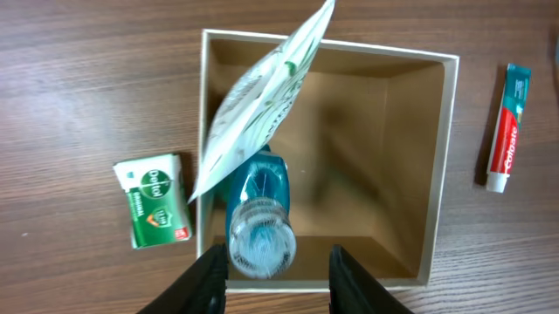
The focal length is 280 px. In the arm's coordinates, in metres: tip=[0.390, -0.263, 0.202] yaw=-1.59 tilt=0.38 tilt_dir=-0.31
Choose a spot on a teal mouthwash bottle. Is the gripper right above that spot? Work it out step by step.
Teal mouthwash bottle: pixel (260, 236)
Where the gripper would land: (269, 224)
Offset right in the image ≈ -0.004 m
Offset up in the image ≈ -0.005 m
Image right, in the arm's axes = (cos(yaw), sin(yaw)) = (cos(-1.59), sin(-1.59)) = (-0.019, -1.000)
Image up, in the arm's axes = (-sin(yaw), cos(yaw)) = (1.000, -0.019)
Move = offset right × image right + offset up × image up = -0.004 × (-0.019, -1.000) + (-0.005) × (1.000, -0.019) = (-0.005, 0.004) m
Target = tip + move = (0.390, -0.263) + (-0.005, 0.004) = (0.385, -0.259) m
Length of the move = √((-0.005)² + 0.004²) = 0.006 m
Lined up (within 0.02 m)? 0.006 < 0.02, so yes
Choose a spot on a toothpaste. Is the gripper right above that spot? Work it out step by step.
Toothpaste: pixel (517, 84)
Where the gripper would land: (269, 224)
Offset right in the image ≈ 0.288 m
Offset up in the image ≈ 0.098 m
Image right, in the arm's axes = (cos(yaw), sin(yaw)) = (cos(-1.59), sin(-1.59)) = (-0.019, -1.000)
Image up, in the arm's axes = (-sin(yaw), cos(yaw)) = (1.000, -0.019)
Move = offset right × image right + offset up × image up = 0.288 × (-0.019, -1.000) + 0.098 × (1.000, -0.019) = (0.093, -0.290) m
Target = tip + move = (0.390, -0.263) + (0.093, -0.290) = (0.483, -0.553) m
Length of the move = √(0.093² + (-0.290)²) = 0.305 m
Lined up (within 0.02 m)? 0.305 ≥ 0.02, so no
